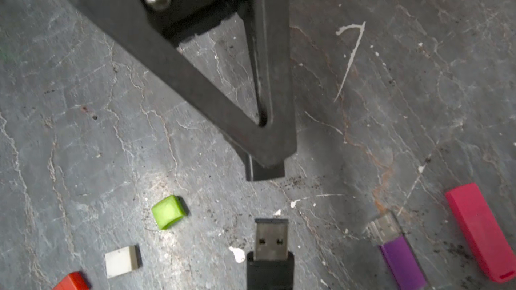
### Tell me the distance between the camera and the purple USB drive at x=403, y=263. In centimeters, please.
15.8cm.

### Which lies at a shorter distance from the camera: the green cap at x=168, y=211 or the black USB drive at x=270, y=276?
The black USB drive.

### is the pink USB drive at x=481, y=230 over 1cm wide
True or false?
True.

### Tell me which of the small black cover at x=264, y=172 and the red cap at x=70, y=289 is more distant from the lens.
The red cap.

